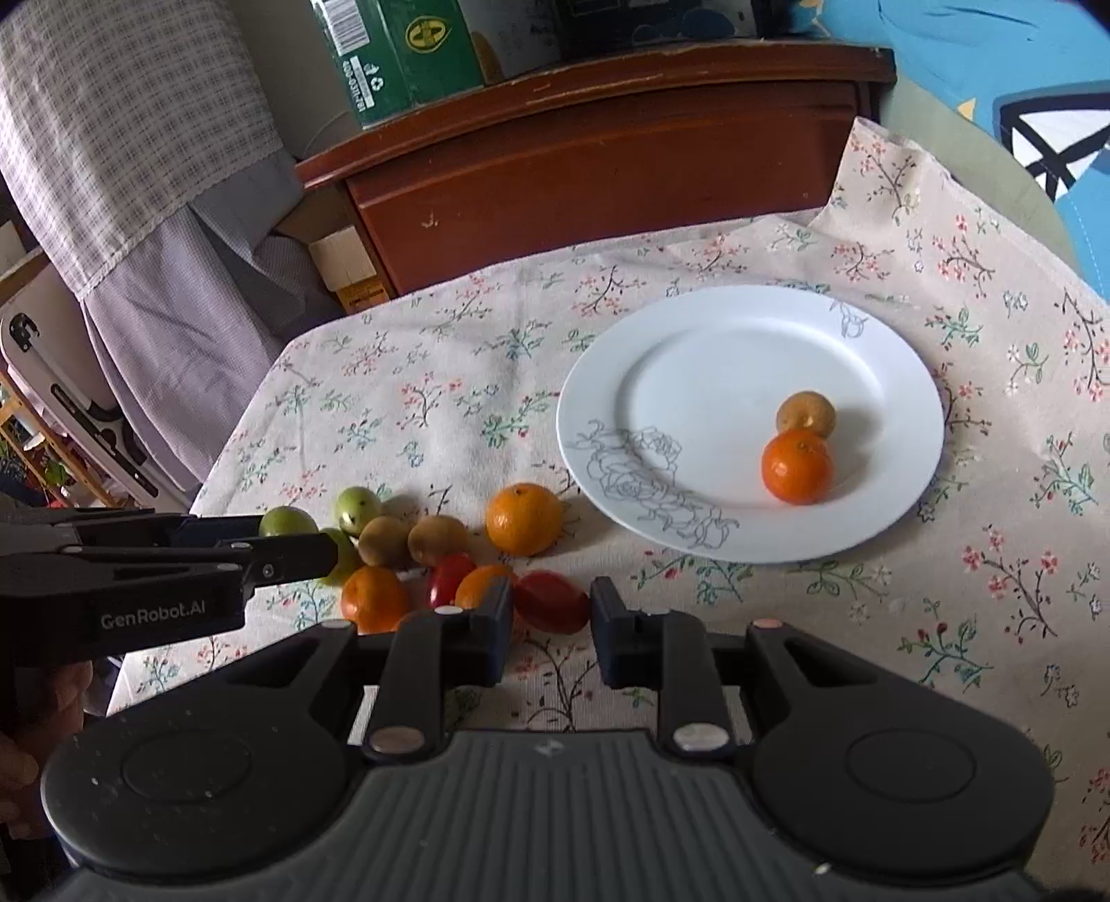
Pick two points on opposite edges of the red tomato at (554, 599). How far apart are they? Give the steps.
Actual size ≈ 1.6 cm
Edge pixels: (539, 629), (565, 578)
Apparent size = √((565 − 539)² + (629 − 578)²) = 57 px
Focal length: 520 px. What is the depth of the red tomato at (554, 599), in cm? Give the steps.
Distance = focal length × actual size / apparent size = 520 × 1.6 / 57 = 14.6 cm
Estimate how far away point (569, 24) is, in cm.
45.1
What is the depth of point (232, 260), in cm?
49.9
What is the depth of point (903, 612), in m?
0.16
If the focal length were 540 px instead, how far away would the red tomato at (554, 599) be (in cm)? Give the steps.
Distance = focal length × actual size / apparent size = 540 × 1.6 / 57 = 15.2 cm
